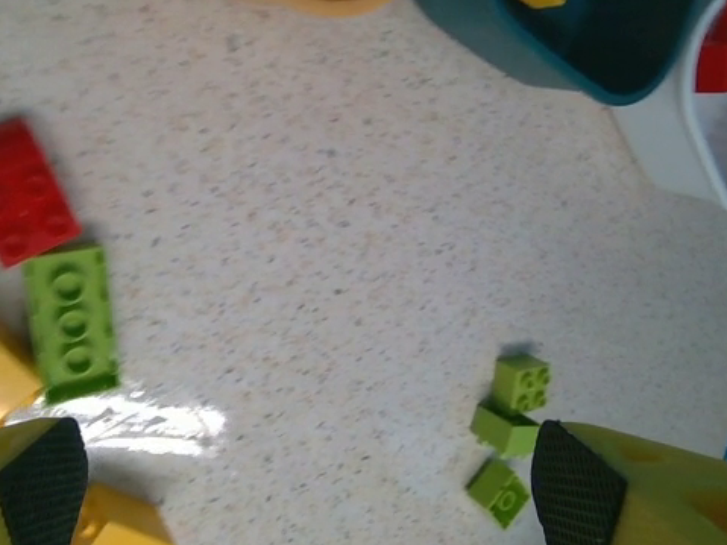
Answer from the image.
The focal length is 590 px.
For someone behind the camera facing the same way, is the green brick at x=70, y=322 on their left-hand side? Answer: Yes
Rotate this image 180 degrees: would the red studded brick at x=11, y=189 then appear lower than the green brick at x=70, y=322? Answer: Yes
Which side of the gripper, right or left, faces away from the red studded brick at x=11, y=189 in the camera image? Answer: Right
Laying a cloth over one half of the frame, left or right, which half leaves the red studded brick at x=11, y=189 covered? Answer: Left
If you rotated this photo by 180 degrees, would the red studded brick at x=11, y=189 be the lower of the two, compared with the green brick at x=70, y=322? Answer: Yes
